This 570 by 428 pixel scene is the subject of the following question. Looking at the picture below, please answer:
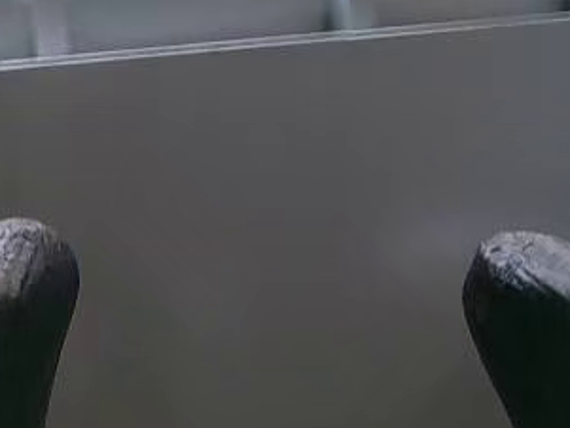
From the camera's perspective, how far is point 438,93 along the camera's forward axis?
1.507ft

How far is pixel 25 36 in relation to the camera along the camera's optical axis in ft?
1.495

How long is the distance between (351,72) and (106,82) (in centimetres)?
13.8

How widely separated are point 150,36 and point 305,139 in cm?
12.7

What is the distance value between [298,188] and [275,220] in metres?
0.022

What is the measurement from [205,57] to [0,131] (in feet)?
0.370

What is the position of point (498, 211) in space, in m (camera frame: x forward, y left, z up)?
(0.490, -0.132, 0.002)

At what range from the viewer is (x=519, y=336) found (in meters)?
0.091

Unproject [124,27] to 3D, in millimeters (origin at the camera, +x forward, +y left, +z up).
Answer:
(474, 101, 117)

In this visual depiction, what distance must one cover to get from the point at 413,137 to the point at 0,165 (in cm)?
23.4

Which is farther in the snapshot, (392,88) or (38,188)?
(392,88)

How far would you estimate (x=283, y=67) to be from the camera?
1.388ft

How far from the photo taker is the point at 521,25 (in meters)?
0.471

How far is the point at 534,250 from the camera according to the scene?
0.304 ft

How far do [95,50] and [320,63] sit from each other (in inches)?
5.67

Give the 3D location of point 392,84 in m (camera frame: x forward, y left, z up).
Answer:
(0.448, -0.062, 0.075)

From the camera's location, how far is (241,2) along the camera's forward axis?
497mm

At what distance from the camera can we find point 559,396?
0.084 metres

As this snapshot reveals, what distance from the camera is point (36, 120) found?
0.383 m
